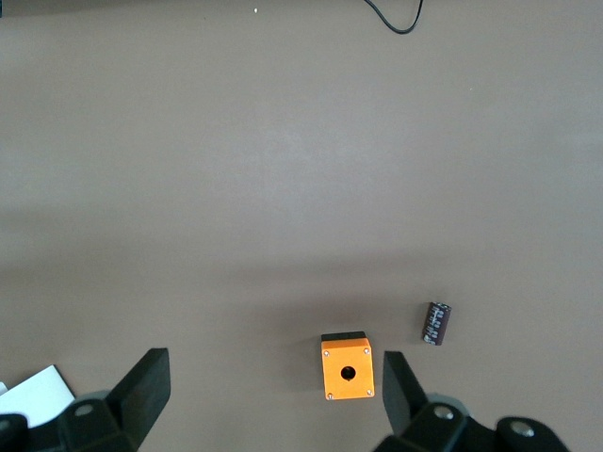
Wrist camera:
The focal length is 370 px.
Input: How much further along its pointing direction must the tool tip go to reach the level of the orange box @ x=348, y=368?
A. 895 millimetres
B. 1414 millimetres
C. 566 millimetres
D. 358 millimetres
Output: D.
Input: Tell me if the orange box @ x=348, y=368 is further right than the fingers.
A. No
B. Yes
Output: B.
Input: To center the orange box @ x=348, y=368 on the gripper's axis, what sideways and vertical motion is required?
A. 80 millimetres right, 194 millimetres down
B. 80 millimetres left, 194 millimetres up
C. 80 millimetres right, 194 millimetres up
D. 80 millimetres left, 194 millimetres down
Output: A.
